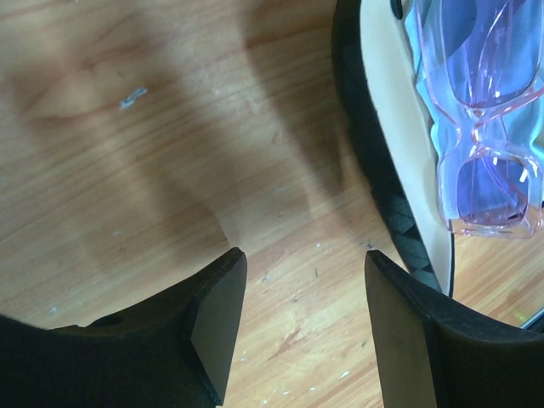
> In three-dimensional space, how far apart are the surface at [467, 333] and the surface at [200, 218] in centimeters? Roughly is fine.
Close to 11 centimeters.
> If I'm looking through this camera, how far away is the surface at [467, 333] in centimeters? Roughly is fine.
Approximately 6 centimeters.
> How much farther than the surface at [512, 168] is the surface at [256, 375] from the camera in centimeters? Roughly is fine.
4 centimeters behind.
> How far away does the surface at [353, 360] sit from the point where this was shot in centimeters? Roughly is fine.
The surface at [353, 360] sits about 24 centimeters away.
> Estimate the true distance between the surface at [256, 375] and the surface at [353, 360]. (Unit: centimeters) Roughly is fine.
Around 8 centimeters, point to point.
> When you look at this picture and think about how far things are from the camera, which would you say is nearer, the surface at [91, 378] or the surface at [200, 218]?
The surface at [91, 378] is closer.
